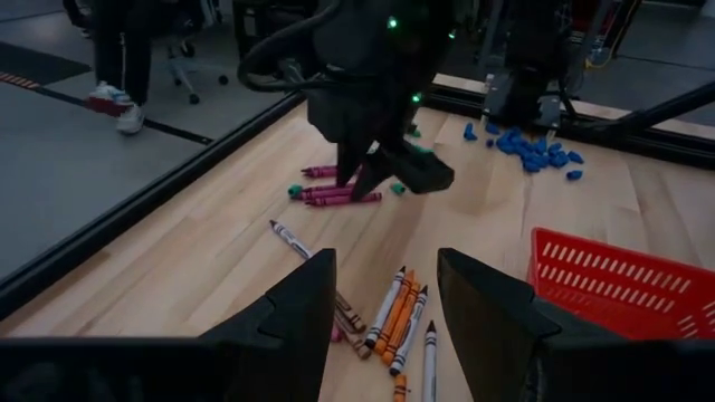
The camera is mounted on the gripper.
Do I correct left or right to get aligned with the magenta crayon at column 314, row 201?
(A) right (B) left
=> B
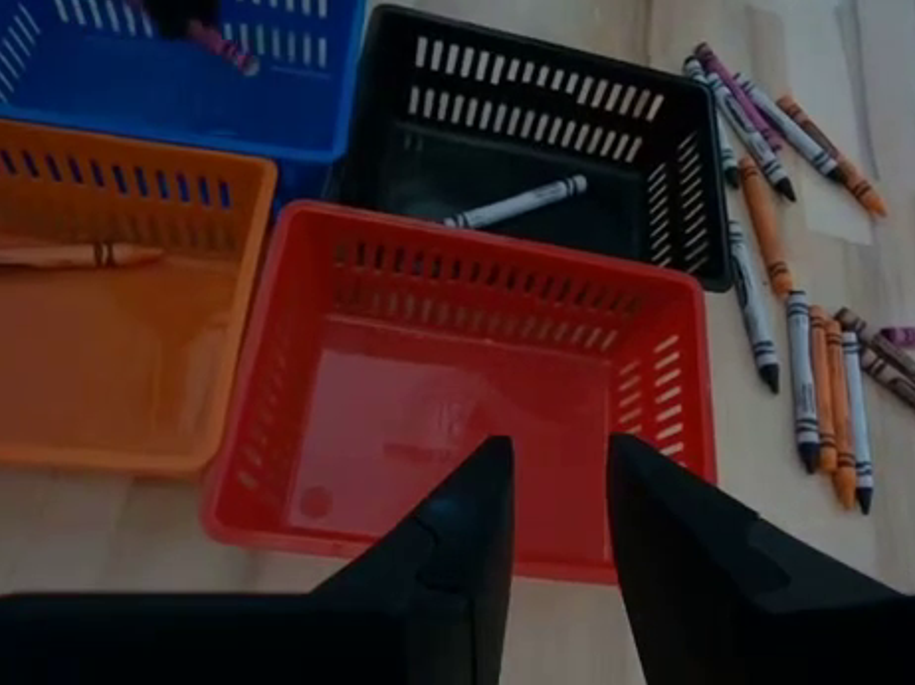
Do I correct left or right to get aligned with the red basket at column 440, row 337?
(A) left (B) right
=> A
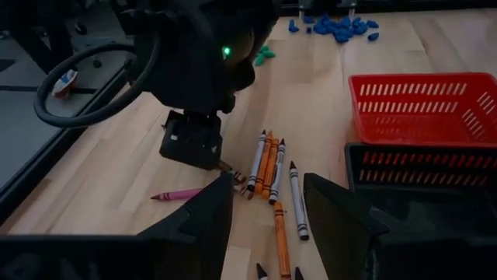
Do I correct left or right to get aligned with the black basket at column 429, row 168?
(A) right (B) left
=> A
